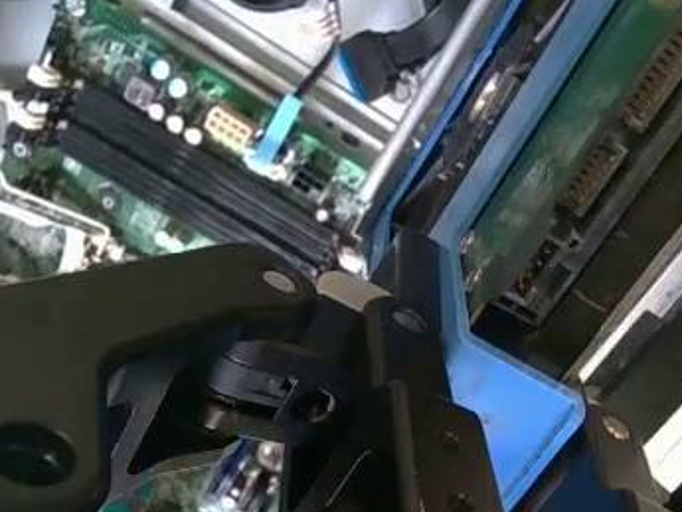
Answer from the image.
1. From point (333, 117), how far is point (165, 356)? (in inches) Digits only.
11.1
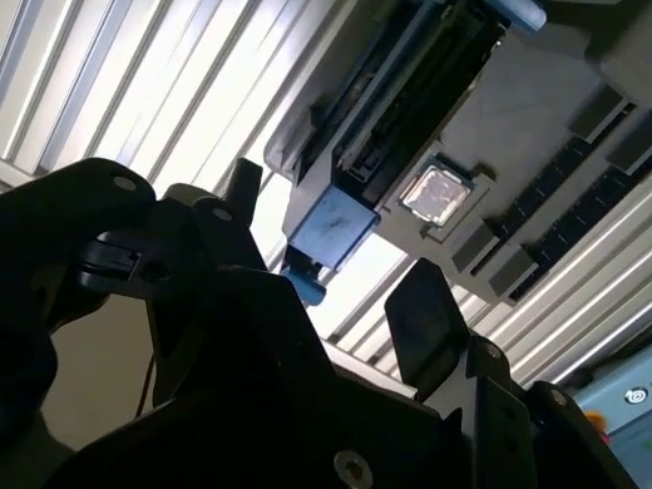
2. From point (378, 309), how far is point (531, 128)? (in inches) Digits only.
6.5
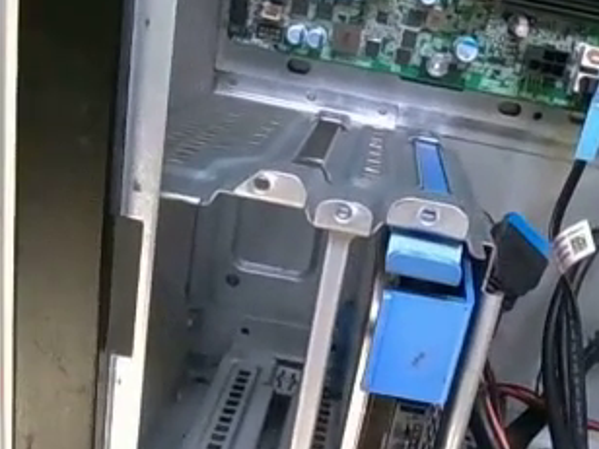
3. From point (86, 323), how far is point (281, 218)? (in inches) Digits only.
7.0
